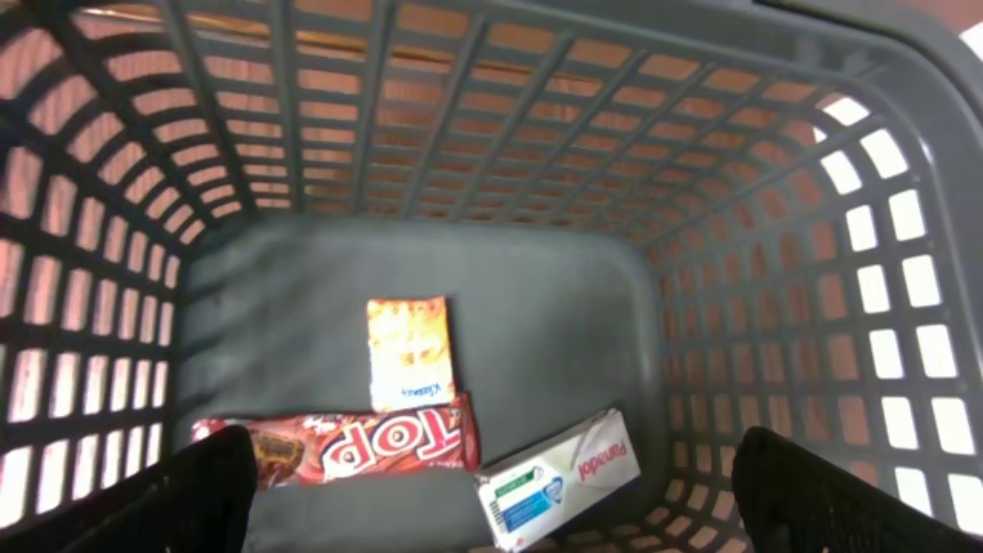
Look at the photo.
Which edge of the red candy bar, left or right as the camera sees it, should a person grab to hold it at the end nearest the gripper?
Right
Would turning the camera left swing it away from or toward the red candy bar?
Toward
